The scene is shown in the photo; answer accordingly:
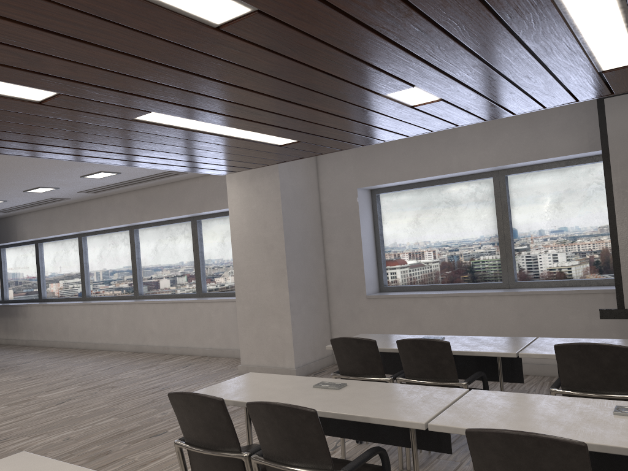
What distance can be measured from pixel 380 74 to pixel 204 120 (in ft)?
4.09

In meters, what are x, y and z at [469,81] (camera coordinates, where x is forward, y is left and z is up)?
(3.15, -0.90, 0.89)

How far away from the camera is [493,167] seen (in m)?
6.19

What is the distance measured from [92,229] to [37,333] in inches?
122

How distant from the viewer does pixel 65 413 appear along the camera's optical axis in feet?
19.8

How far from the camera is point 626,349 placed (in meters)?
2.88

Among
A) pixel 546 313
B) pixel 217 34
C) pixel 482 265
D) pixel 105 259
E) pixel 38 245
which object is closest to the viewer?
pixel 217 34

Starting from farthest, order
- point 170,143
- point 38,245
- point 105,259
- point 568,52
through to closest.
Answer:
point 38,245
point 105,259
point 170,143
point 568,52

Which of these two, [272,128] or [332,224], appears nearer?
[272,128]

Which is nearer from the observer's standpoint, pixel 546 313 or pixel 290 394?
pixel 290 394

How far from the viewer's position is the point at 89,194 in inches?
390

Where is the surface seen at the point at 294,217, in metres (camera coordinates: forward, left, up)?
(7.03, 0.26, 0.24)

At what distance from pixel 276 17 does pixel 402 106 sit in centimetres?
168

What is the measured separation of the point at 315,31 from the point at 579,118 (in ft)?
14.5

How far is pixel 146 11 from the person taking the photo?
195 centimetres

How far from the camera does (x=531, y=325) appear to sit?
19.7ft

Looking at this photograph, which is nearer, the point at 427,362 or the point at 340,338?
the point at 427,362

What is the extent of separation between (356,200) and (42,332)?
8271 mm

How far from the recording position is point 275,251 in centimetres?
690

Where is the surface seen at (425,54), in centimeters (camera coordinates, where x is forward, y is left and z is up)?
(263, -54, 88)

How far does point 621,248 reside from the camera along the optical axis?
4.93 metres

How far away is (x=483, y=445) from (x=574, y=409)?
0.78 metres

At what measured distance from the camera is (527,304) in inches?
237
